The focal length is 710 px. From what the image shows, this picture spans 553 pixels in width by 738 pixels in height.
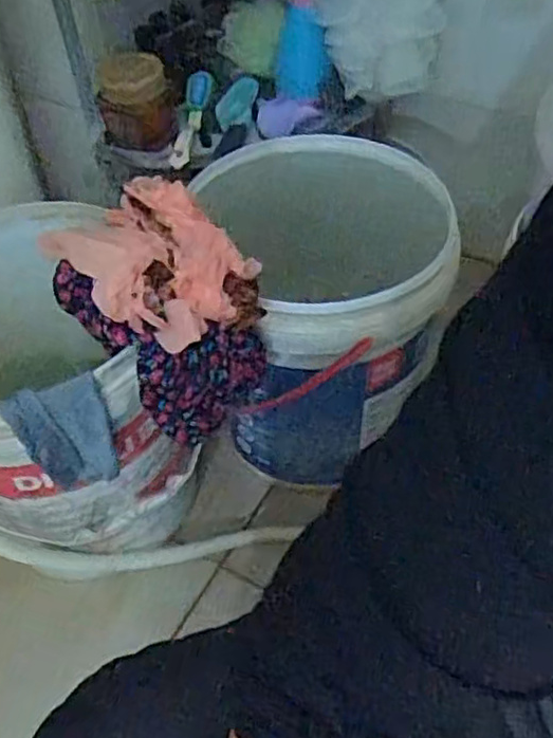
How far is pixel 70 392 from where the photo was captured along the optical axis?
60.4 cm

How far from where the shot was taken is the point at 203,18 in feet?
3.081

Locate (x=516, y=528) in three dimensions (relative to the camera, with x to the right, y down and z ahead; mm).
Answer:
(84, 56, 254)

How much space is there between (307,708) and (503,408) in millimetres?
123

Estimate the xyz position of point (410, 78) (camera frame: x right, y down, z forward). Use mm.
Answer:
(165, -357, 865)

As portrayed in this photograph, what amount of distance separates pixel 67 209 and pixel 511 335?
0.666 m

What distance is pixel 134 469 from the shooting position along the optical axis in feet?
2.447

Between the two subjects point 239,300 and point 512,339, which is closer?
point 512,339

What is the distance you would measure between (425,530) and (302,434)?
23.82 inches

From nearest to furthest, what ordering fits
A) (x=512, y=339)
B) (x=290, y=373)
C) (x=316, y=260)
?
(x=512, y=339), (x=290, y=373), (x=316, y=260)

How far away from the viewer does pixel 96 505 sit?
74.4 cm

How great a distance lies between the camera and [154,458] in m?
0.752

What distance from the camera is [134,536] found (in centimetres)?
82.6

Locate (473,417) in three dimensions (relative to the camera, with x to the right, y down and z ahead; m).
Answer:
(0.068, 0.017, 0.250)

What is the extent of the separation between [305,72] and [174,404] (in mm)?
519

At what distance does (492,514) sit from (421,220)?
650 millimetres

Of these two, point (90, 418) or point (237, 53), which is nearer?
point (90, 418)

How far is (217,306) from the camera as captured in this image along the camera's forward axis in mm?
588

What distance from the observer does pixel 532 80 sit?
0.931 m

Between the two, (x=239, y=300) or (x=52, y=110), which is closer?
(x=239, y=300)

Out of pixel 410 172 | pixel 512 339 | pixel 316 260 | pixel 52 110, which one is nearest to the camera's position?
pixel 512 339

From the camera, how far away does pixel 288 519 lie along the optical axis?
35.89 inches

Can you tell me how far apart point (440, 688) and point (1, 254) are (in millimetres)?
709
